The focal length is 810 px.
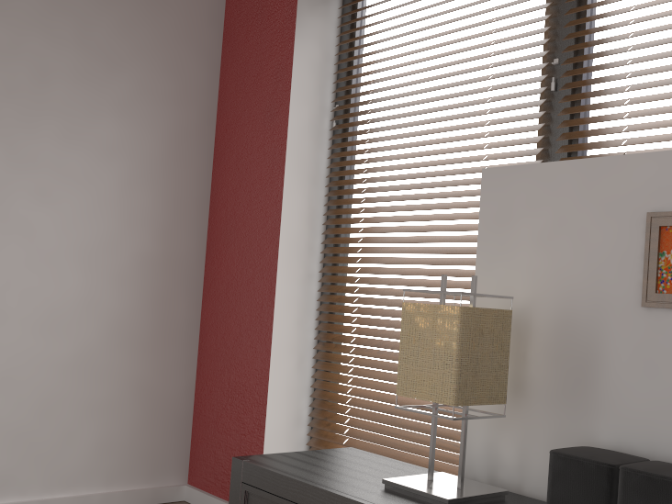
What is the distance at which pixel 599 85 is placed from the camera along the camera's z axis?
88.1 inches

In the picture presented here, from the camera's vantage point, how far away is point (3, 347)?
9.13ft

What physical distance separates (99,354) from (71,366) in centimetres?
11

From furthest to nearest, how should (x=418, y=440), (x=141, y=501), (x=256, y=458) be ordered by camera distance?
(x=141, y=501)
(x=418, y=440)
(x=256, y=458)

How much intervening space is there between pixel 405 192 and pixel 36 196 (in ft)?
4.21

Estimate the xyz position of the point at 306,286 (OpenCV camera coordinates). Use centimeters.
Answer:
(-11, 13, 299)

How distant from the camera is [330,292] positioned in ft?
9.61

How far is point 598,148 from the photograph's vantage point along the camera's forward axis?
2.14m

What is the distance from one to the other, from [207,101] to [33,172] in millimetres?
771

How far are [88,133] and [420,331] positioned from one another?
1.72 meters

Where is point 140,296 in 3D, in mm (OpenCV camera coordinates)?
(-746, 168, 3106)

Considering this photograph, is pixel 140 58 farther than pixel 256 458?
Yes

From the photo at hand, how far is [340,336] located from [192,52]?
4.22 feet

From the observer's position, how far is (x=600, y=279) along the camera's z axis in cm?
179

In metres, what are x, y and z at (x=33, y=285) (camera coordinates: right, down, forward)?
(-1.05, 0.12, 2.85)

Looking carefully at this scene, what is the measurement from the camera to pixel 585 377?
180 centimetres

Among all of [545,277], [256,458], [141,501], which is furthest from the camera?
[141,501]

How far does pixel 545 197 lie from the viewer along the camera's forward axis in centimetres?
193

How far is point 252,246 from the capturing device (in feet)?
9.98

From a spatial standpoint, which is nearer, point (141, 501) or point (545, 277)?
point (545, 277)

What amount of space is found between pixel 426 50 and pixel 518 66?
41cm

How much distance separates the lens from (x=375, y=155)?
292 centimetres

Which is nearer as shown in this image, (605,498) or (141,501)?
(605,498)
